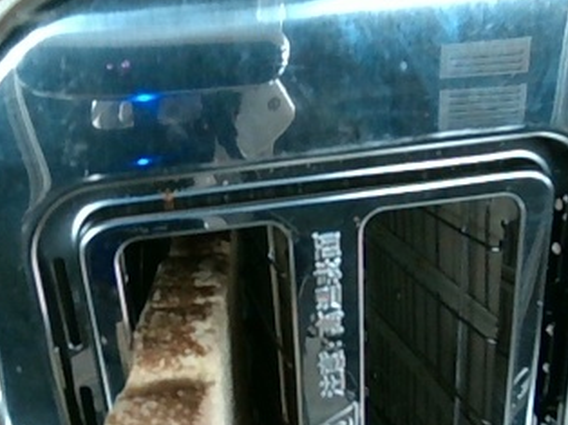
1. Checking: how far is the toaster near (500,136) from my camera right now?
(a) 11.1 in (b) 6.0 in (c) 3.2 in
(b)
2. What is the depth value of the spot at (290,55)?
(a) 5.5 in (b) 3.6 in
(a)
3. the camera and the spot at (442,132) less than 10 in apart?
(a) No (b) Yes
(b)
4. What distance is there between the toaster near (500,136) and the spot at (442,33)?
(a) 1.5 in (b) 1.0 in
(b)
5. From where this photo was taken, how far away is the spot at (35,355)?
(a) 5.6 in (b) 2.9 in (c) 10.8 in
(a)
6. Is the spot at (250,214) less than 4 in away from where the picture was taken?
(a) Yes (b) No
(b)
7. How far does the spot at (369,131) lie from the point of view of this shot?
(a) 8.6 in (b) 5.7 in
(b)
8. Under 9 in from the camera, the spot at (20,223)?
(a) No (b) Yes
(b)
